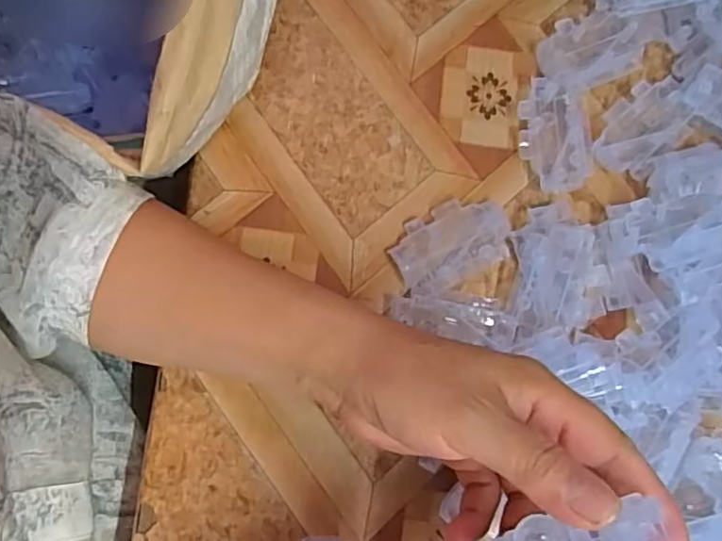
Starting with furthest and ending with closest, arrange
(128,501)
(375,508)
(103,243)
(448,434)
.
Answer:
(128,501)
(375,508)
(103,243)
(448,434)

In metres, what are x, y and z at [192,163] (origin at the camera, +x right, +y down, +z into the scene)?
(-0.096, -0.061, 0.361)

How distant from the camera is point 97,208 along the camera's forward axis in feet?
0.993

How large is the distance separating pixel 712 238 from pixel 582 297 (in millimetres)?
75

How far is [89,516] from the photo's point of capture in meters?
0.322

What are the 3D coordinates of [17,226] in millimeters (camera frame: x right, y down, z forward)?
(-153, -20, 283)

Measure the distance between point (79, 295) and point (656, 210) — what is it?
0.310m

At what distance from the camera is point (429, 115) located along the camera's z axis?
38.2cm

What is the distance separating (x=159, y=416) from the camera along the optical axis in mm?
334

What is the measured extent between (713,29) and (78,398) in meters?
0.428

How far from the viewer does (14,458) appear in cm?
29.7

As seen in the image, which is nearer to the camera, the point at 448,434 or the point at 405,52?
the point at 448,434

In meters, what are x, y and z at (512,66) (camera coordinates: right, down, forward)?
(0.094, -0.127, 0.392)

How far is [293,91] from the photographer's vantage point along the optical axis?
1.234 ft

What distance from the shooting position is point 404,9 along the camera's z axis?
1.293 ft

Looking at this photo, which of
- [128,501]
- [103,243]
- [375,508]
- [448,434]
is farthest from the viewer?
[128,501]

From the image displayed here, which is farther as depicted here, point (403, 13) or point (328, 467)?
point (403, 13)

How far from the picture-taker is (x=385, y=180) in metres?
0.370

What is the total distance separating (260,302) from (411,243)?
111 millimetres

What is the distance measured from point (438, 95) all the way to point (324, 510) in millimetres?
249

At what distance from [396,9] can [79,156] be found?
0.698ft

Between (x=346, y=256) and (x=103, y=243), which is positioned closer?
(x=103, y=243)

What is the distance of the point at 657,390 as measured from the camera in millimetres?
323
